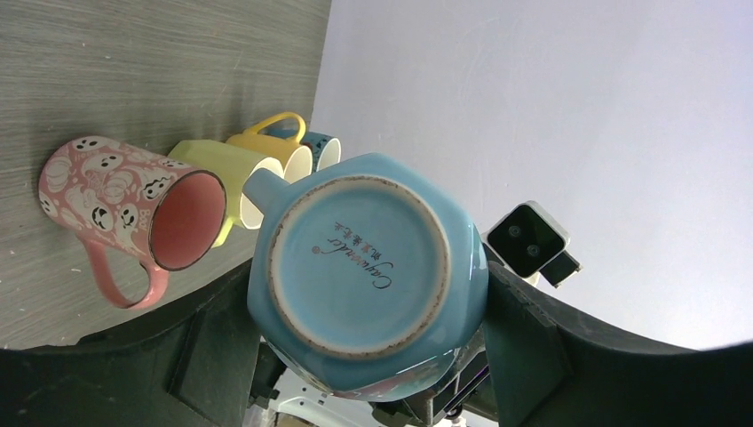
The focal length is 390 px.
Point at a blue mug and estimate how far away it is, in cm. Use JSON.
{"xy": [367, 302], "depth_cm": 10.0}
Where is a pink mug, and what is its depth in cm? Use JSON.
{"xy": [139, 204], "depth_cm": 27.8}
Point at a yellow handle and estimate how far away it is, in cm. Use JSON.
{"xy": [278, 117], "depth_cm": 50.9}
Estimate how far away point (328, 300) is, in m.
0.101
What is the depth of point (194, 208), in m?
0.351
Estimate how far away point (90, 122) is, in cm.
32.8
